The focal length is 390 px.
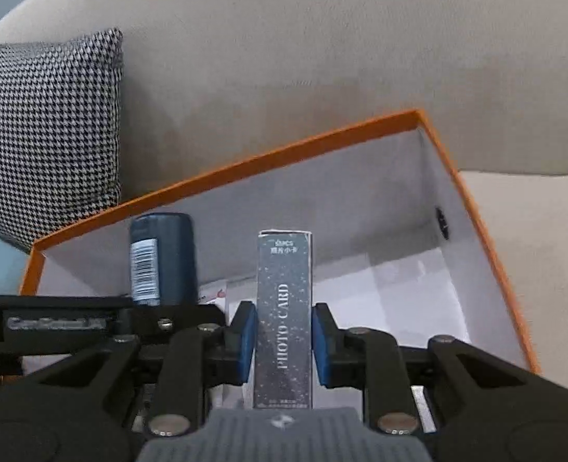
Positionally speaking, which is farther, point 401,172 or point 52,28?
point 52,28

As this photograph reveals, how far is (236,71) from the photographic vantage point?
33.4 cm

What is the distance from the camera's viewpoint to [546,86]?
254mm

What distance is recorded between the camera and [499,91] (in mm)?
274

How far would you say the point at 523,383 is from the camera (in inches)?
2.45

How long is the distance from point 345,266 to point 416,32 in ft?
0.644

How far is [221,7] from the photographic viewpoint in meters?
0.298

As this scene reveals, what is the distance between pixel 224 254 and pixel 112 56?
0.228 meters

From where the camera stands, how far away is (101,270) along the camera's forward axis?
0.295 metres

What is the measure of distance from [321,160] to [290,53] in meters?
0.138

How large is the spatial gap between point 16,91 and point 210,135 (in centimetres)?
22.0

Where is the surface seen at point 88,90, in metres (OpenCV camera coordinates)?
(-0.192, -0.135, 0.329)

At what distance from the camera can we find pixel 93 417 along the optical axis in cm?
5.5

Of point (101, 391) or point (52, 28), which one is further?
point (52, 28)

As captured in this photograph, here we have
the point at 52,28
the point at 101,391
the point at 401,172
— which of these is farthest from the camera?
the point at 52,28

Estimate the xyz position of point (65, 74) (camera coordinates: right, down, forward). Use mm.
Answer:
(-213, -149, 313)

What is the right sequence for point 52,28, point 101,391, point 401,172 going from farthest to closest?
point 52,28 → point 401,172 → point 101,391

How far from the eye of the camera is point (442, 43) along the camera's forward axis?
0.885 ft

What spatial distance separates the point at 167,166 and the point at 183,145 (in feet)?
0.129

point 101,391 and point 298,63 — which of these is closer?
point 101,391

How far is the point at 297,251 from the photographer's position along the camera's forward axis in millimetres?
137

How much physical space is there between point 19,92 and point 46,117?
4.8 centimetres

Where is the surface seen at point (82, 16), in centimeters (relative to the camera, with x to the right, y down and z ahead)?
(-21.2, -21.9, 32.1)
